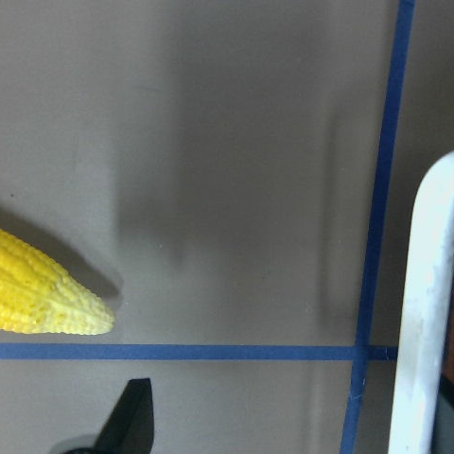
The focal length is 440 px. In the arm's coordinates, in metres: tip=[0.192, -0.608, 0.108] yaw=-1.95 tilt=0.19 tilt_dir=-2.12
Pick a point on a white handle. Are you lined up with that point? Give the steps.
White handle: at (421, 285)
Going straight down, the gripper lands at: (236, 296)
Error right in the image ≈ 0.039 m
Error up in the image ≈ 0.042 m
Image right, in the arm's axes = (cos(yaw), sin(yaw)) = (cos(-1.95), sin(-1.95)) = (-0.370, -0.929)
Image up, in the arm's axes = (-sin(yaw), cos(yaw)) = (0.929, -0.370)
Move = error right × image right + error up × image up = 0.039 × (-0.370, -0.929) + 0.042 × (0.929, -0.370) = (0.025, -0.052) m
Goal = tip + move = (0.192, -0.608) + (0.025, -0.052) = (0.217, -0.660) m
Length of the move = √(0.025² + (-0.052)²) = 0.058 m
Lined up (within 0.02 m)? 0.058 ≥ 0.02, so no
